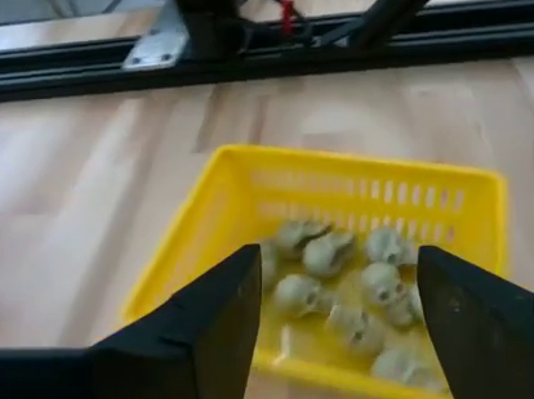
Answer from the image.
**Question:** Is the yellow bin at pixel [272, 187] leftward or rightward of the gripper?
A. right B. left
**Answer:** B.

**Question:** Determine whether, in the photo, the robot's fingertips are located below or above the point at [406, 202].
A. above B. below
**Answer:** B.

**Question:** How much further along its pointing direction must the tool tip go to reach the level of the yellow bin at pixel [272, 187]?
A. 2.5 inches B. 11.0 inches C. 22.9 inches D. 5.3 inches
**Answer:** D.

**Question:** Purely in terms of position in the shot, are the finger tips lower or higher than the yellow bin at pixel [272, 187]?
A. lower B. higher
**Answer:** A.

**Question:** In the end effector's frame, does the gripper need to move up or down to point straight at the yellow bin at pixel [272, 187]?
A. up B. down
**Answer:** B.

